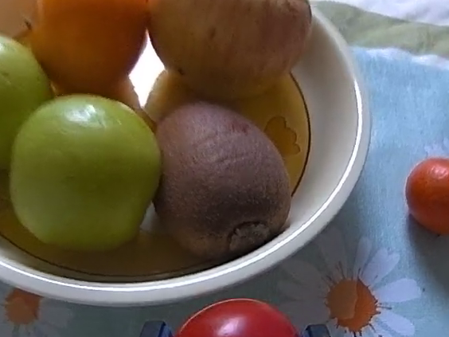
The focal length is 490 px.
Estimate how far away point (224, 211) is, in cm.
15.9
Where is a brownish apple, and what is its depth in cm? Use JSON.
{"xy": [232, 18], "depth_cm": 17.5}
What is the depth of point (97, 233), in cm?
15.1
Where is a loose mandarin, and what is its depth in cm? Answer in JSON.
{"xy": [443, 195], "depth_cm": 19.4}
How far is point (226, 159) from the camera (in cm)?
16.2
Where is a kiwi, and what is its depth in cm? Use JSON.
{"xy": [225, 178], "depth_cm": 16.0}
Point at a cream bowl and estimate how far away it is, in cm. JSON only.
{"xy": [343, 170], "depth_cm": 18.0}
